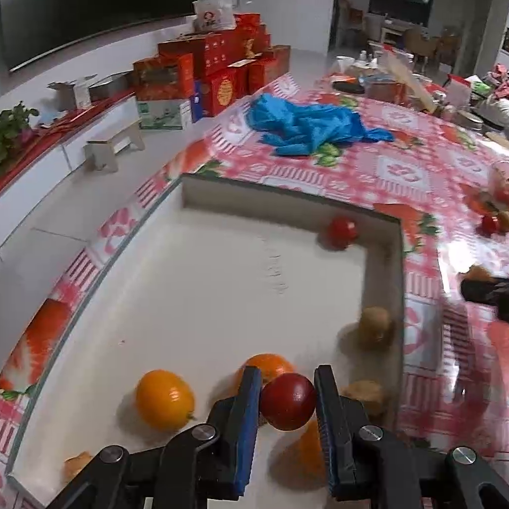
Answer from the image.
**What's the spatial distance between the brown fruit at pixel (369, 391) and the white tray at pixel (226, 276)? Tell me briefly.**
Approximately 5.4 in.

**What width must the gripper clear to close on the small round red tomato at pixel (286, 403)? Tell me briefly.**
Looks like 0.9 in.

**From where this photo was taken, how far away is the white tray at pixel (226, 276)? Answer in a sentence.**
The camera is 9.3 in from the white tray at pixel (226, 276).

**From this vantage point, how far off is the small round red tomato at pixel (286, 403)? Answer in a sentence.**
The small round red tomato at pixel (286, 403) sits about 4.2 in away.

